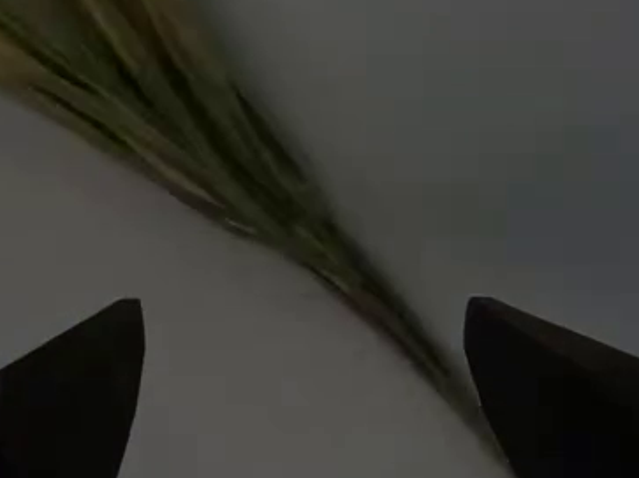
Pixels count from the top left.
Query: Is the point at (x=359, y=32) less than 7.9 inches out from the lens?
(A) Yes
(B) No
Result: (A)
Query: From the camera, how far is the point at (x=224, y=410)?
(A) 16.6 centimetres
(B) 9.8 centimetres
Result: (A)
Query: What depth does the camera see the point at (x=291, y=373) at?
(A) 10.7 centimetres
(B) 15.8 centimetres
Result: (B)
